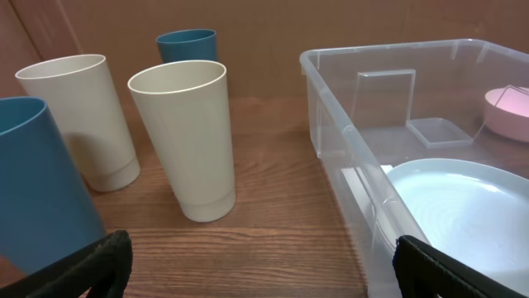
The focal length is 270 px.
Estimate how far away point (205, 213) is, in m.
0.305
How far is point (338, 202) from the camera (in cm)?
32.0
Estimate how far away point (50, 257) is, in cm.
23.1
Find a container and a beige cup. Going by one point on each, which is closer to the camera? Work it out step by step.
Container: at (399, 112), depth ≈ 44.6 cm
Beige cup: at (190, 147), depth ≈ 24.7 cm
Compare the depths: 24.7 < 44.6
Closer: beige cup
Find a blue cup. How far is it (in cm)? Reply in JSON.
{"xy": [50, 219], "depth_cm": 21.9}
